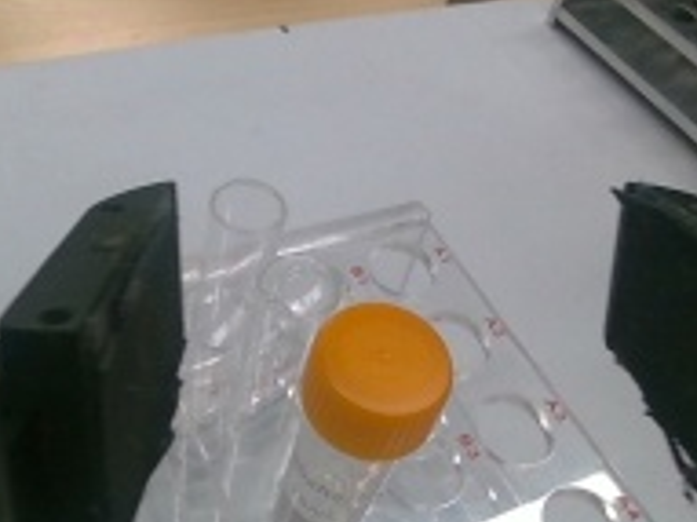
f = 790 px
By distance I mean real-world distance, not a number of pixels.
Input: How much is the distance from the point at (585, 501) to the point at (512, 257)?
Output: My estimate is 15.3 cm.
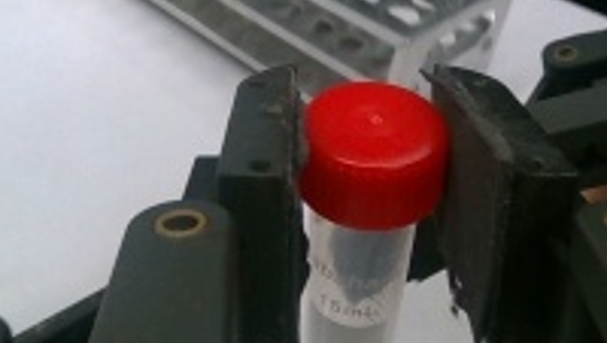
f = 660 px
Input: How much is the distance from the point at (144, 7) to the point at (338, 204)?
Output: My estimate is 35.2 cm.
